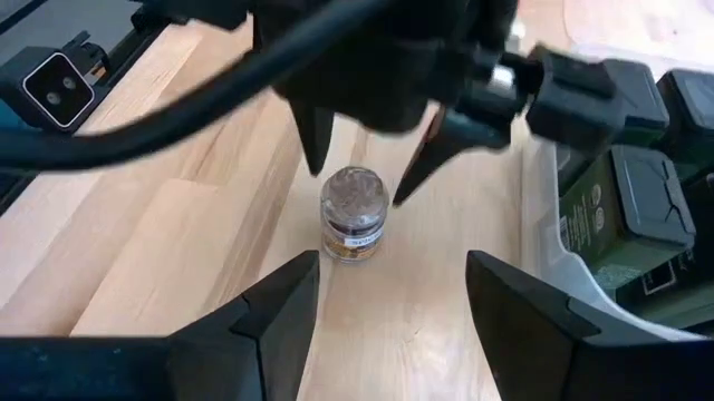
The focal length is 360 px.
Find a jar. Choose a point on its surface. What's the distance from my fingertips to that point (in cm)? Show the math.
Where the fingertips would meet: at (393, 263), depth: about 10.9 cm
Jar: at (355, 196), depth: about 20.1 cm
Forward = object depth - fingertip depth = 20.1 - 10.9 = 9.2 cm
Right of the fingertips: about -1.2 cm
Down from the fingertips: about -2.1 cm
Straight-line distance = sqrt(forward^2 + right^2 + down^2) = sqrt(9.2^2 + (-1.2)^2 + (-2.1)^2) = 9.5 cm
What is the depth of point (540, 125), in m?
0.135
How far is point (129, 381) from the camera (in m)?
0.036
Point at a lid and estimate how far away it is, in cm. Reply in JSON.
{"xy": [655, 211], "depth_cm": 16.5}
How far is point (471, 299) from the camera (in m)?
0.101
